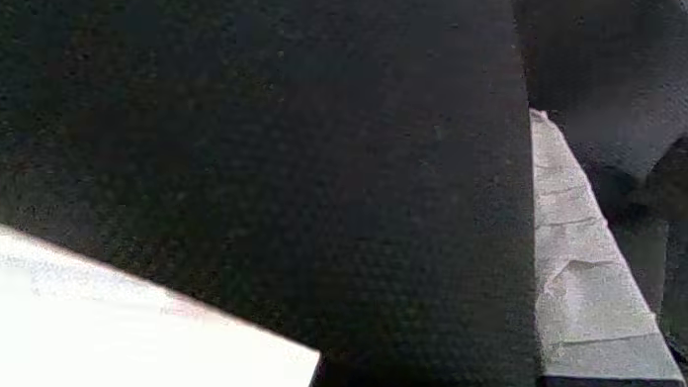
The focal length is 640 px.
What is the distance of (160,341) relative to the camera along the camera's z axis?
0.819 feet

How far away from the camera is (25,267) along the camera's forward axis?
23.3 centimetres

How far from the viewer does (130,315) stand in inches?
9.65

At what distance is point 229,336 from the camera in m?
0.257

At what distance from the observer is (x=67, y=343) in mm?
241

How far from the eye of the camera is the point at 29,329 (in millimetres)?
237

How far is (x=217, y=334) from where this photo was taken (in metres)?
0.255
